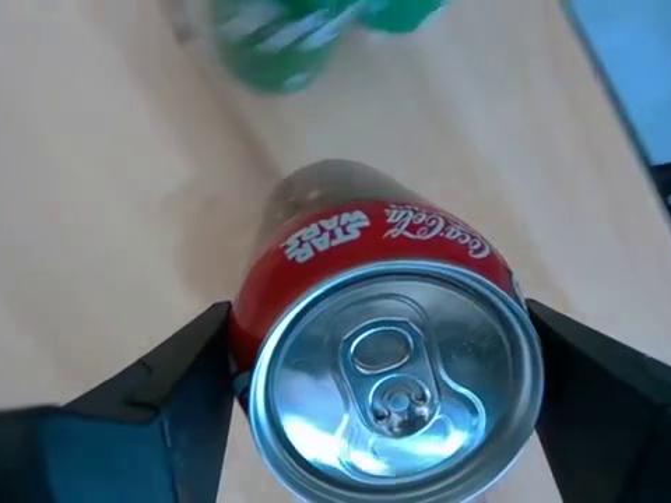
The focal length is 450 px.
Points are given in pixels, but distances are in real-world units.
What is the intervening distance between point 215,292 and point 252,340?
0.213 metres

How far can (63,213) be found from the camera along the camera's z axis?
0.876 ft

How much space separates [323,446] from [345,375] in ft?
0.045

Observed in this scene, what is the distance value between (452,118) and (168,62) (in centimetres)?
17.4

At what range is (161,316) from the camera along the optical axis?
281mm

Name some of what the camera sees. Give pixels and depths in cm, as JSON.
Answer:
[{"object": "upright red cola can", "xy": [379, 348], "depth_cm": 8.3}]

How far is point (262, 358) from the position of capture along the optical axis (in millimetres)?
80

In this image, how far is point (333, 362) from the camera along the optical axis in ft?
0.272

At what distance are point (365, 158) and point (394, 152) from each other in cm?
1.8

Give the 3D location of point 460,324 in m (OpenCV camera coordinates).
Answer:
(0.023, 0.014, 0.084)

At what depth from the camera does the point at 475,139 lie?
26.6cm

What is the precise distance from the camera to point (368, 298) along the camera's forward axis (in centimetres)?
8.1

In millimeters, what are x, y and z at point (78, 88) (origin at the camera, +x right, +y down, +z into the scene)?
(-152, -97, 265)

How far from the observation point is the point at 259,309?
0.277 ft

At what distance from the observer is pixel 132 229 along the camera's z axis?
0.275 meters

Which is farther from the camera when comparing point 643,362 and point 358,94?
point 358,94

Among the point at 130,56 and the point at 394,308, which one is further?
the point at 130,56

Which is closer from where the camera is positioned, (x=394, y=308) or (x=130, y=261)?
(x=394, y=308)
